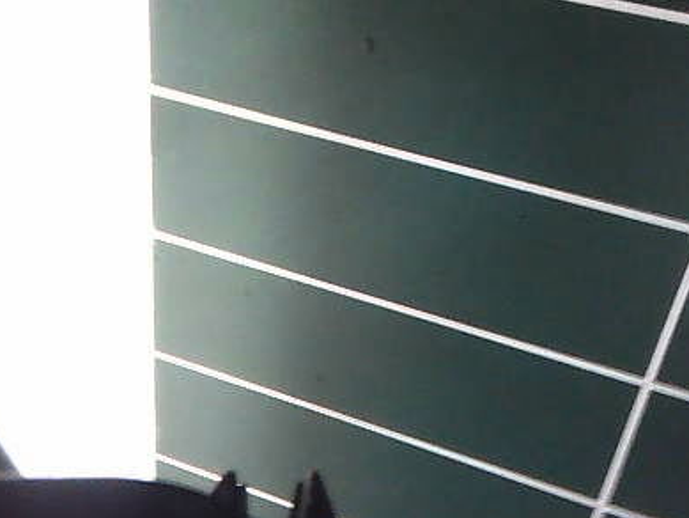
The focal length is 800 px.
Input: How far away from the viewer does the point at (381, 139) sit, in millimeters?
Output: The point at (381, 139) sits 327 millimeters from the camera.
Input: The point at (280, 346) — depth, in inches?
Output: The point at (280, 346) lies at roughly 15.9 inches from the camera.
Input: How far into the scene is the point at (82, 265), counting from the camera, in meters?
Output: From where the picture was taken, the point at (82, 265) is about 0.405 meters away.
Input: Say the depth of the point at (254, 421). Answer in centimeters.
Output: In this image, the depth of the point at (254, 421) is roughly 43.6 centimeters.
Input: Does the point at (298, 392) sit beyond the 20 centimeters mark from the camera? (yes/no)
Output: Yes
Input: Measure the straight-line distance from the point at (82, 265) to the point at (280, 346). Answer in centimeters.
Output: The estimated distance from the point at (280, 346) to the point at (82, 265) is 10.7 centimeters.
